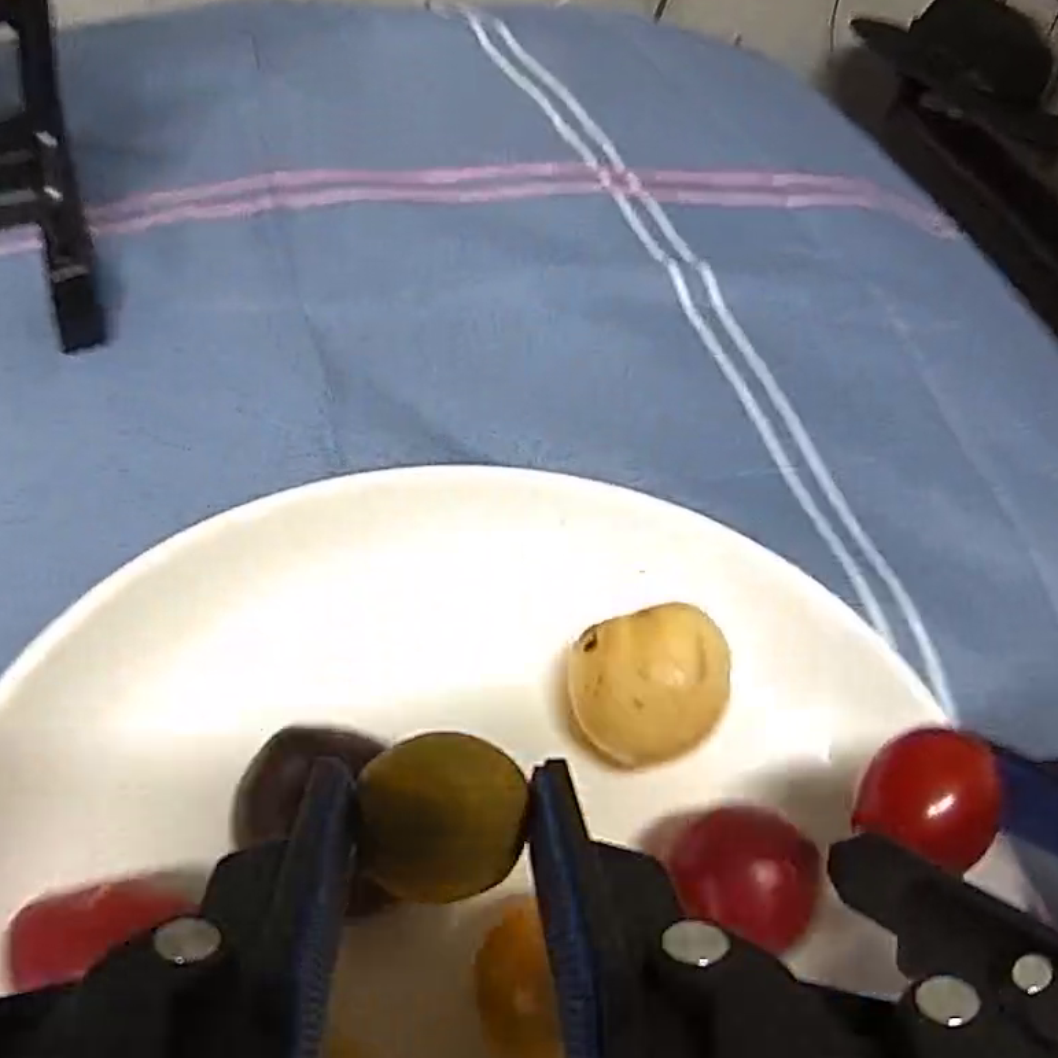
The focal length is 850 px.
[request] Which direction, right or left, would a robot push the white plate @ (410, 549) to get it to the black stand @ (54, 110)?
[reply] left
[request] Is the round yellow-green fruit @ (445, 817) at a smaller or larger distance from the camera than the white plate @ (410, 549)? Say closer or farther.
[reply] closer
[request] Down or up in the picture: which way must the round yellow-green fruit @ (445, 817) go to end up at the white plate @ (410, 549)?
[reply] up
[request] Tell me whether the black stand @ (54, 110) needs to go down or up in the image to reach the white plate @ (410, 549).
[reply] down
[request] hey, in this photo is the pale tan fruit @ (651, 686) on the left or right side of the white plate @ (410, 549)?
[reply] right
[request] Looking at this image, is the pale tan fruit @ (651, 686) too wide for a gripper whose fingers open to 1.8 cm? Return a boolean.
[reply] true
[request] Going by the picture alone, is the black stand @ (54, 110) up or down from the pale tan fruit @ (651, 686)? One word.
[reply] up
